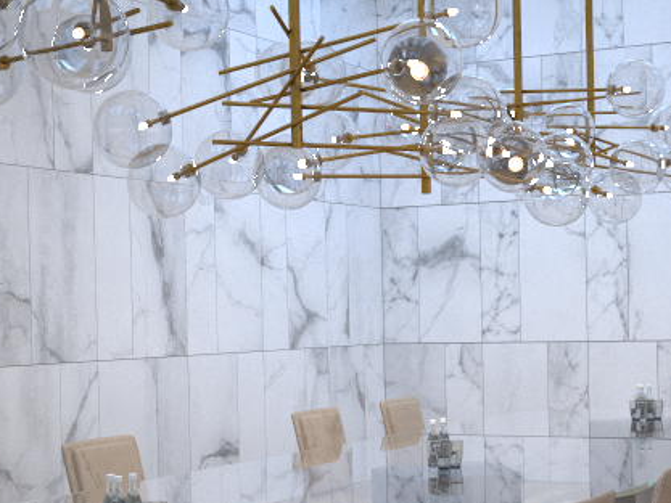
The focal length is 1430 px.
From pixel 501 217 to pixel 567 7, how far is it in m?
1.91

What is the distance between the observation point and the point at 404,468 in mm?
6294

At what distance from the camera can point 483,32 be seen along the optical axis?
5179mm

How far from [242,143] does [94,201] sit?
15.2ft

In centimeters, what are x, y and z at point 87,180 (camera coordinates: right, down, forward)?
(-164, -46, 972)

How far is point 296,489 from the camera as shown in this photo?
18.5 feet

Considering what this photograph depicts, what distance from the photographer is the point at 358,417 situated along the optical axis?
12.7 metres

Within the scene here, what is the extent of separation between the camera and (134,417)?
10.0 m

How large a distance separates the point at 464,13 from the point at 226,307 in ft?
20.2

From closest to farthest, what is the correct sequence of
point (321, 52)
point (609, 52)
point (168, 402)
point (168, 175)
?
point (168, 175) → point (321, 52) → point (168, 402) → point (609, 52)

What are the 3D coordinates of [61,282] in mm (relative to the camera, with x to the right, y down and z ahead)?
(-1763, 205, 9452)

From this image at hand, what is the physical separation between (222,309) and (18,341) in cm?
221

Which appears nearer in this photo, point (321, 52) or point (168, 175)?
point (168, 175)

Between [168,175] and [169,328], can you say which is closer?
[168,175]

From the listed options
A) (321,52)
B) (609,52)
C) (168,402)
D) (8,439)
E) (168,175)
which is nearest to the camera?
(168,175)

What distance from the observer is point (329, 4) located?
1255 centimetres

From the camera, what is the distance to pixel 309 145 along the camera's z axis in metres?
5.39

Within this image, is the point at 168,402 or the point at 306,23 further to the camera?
the point at 306,23

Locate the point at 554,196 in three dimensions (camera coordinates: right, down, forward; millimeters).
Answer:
(891, -223, 5782)

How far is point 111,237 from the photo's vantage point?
9.90 m

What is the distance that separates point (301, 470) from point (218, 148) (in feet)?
5.06

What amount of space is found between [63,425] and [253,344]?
7.40ft

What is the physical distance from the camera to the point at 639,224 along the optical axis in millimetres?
11943
